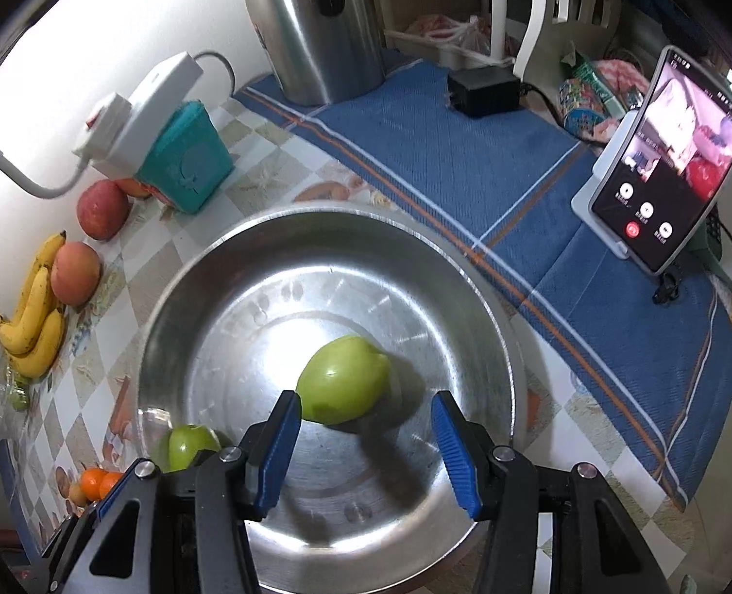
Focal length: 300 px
Q: Checking: how far is pixel 560,284 from my camera right now?
A: Roughly 168 mm from the viewpoint.
Q: checking depth order, pixel 320,364 or pixel 487,142 nearer the camera?
A: Pixel 320,364, it seems.
Q: Tell me the distance from the viewpoint to pixel 617,337.
A: About 147 mm from the camera.
